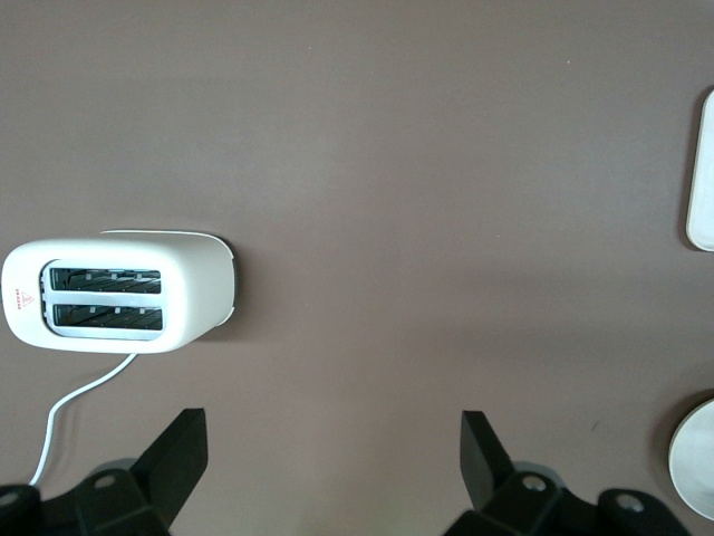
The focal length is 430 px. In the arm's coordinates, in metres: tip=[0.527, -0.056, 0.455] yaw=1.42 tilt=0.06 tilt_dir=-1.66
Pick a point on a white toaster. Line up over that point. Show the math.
White toaster: at (117, 295)
Where the gripper would land: (372, 286)
Error right in the picture ≈ -0.290 m
Error up in the picture ≈ 0.011 m (as if seen from straight overhead; perspective puts the point's pixel below the landing spot)
Picture right, in the arm's axes = (cos(yaw), sin(yaw)) = (cos(1.42), sin(1.42)) = (0.150, 0.989)
Picture up, in the arm's axes = (-sin(yaw), cos(yaw)) = (-0.989, 0.150)
Move = error right · picture right + error up · picture up = -0.290 · (0.150, 0.989) + 0.011 · (-0.989, 0.150) = (-0.054, -0.285) m
Target = tip + move = (0.527, -0.056) + (-0.054, -0.285) = (0.473, -0.341) m
Distance to move = √((-0.054)² + (-0.285)²) = 0.290 m
Lined up already (within 0.02 m)? 0.290 ≥ 0.02, so no
